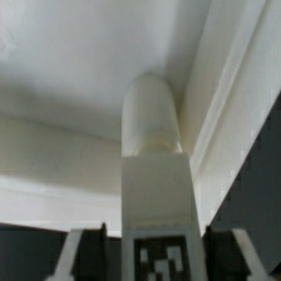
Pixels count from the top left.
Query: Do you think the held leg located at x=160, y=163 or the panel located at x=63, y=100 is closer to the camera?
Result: The held leg
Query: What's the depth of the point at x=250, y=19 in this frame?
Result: 7.5 centimetres
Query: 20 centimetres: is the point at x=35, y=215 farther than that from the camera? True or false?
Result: False
